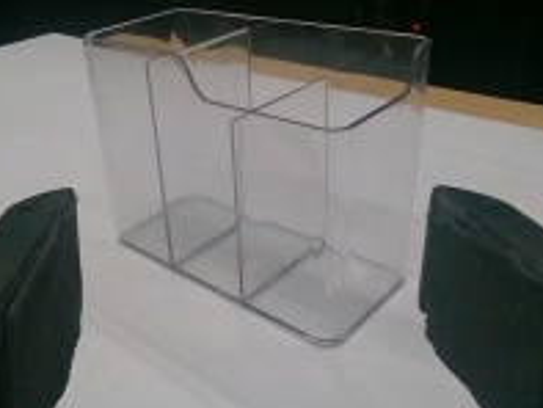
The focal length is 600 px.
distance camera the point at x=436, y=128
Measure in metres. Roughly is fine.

0.41 m

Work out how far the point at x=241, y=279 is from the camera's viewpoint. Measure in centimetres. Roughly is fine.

24 cm

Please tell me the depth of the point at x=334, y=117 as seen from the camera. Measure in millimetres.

249 mm

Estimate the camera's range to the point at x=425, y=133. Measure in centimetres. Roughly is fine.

41 cm

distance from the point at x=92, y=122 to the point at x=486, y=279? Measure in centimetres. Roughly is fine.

40 cm

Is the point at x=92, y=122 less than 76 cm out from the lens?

yes

